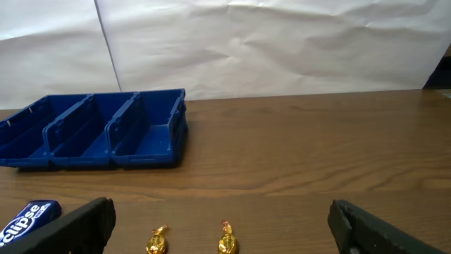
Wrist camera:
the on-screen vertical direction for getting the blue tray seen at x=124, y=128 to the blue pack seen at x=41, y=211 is down
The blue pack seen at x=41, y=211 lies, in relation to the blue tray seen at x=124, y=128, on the left side of it in the image.
